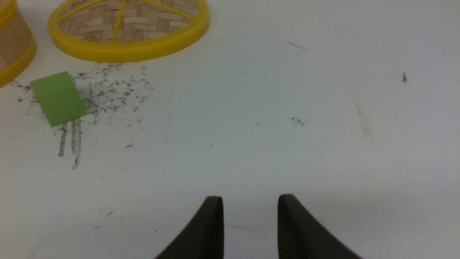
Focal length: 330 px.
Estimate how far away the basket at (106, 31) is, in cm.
41.8
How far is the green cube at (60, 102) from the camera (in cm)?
30.3
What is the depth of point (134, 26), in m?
0.411
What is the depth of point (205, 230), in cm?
9.0
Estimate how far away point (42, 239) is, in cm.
23.0
